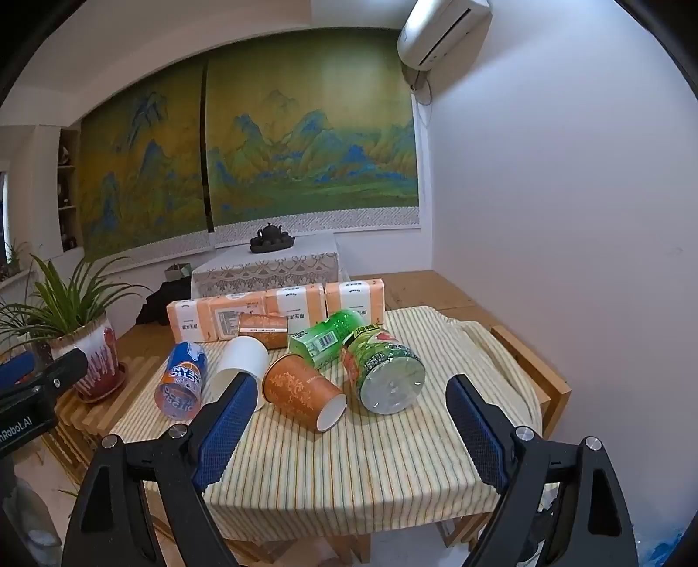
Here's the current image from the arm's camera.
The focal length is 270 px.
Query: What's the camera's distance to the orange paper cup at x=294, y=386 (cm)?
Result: ~28.5 centimeters
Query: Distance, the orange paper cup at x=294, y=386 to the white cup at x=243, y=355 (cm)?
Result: ~9.0 centimeters
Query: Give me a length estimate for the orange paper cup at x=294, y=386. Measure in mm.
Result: ~101 millimeters
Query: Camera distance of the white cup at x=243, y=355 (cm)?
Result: ~32.6 centimeters
